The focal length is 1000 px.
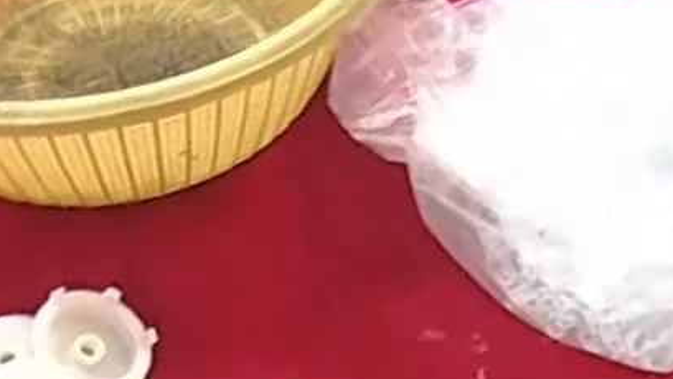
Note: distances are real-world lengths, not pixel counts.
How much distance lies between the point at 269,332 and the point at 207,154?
0.329 ft

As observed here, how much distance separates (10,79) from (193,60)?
12.2 cm

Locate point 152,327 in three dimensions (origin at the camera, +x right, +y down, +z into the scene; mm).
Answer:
(-93, 70, 506)

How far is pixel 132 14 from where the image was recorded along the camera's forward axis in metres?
0.691

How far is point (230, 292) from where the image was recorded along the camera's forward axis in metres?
0.529

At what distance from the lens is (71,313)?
1.611ft

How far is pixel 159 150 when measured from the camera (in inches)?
20.12

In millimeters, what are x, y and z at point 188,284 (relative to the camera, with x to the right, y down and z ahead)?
(-79, 50, 530)

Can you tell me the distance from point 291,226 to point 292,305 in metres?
0.052

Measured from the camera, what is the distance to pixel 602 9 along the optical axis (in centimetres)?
58.7

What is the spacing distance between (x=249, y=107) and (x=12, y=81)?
211mm

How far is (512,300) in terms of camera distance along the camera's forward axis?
52.7cm

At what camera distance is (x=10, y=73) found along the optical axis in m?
0.644

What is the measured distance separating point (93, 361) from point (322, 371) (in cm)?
11.3

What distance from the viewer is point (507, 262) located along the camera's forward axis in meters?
0.532

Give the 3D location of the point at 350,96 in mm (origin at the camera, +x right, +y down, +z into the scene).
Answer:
(8, -56, 606)

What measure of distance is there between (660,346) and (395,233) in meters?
0.145

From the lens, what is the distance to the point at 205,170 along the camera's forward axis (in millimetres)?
550
